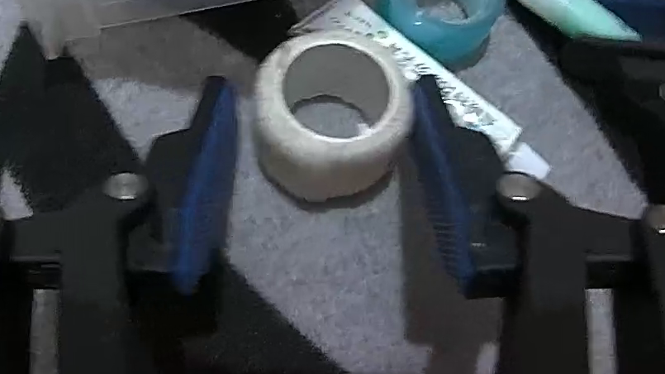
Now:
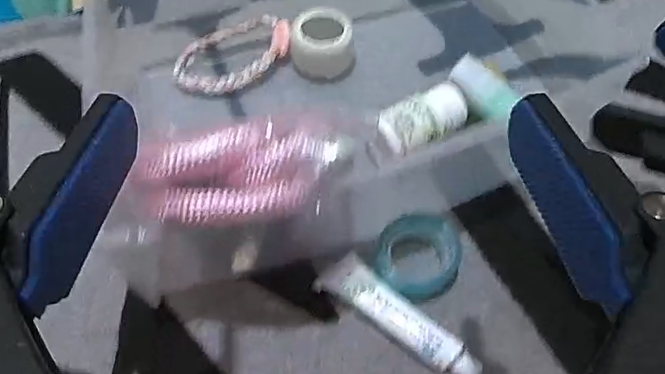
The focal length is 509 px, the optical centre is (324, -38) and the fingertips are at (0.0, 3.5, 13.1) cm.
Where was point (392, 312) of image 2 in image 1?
[414, 65]
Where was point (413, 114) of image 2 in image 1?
out of view
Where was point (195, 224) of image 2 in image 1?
out of view
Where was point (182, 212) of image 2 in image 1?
out of view
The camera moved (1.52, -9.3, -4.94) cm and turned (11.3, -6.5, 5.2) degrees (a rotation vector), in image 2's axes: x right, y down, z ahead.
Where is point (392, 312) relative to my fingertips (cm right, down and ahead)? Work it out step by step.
In image 1: (414, 65)
Lens distortion: too large to triangulate
Estimated depth ~ 17.3 cm
Right of the camera ~ 2.8 cm
Down from the camera ~ 14.5 cm
From the fingertips = (right, down, depth) - fingertips = (2.8, 14.5, 17.3) - (0.0, 3.5, 13.1) = (2.8, 11.0, 4.2) cm
Between the fingers? no
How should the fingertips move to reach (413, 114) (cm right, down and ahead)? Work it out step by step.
In image 1: out of view, so can't triangulate
Estimated depth ~ 24.0 cm
Right of the camera ~ 4.4 cm
Down from the camera ~ 7.5 cm
From the fingertips = (right, down, depth) - fingertips = (4.4, 7.5, 24.0) - (0.0, 3.5, 13.1) = (4.4, 4.0, 10.9) cm
Between the fingers? no
